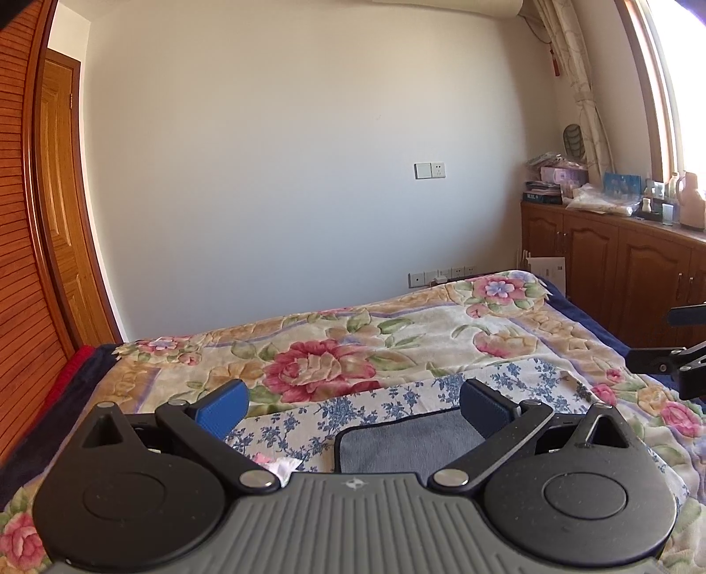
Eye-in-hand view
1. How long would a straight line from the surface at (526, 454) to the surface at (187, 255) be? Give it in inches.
67.0 inches
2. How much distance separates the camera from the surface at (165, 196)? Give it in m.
1.365 metres
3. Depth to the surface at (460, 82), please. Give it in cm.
138.0 centimetres
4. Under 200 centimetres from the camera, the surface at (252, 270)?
yep
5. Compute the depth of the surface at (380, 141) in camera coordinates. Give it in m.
1.450 metres
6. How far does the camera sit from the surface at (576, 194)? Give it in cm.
122.5 centimetres
